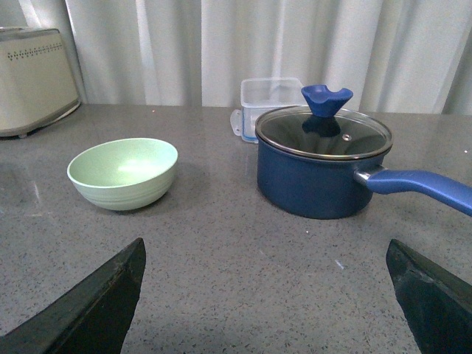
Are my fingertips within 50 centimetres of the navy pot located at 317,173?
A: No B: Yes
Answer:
B
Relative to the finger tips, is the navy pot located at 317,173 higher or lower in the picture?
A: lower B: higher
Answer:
B
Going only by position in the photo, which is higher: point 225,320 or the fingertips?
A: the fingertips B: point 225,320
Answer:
A
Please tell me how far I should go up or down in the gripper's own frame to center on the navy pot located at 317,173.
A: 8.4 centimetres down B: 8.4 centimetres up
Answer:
A
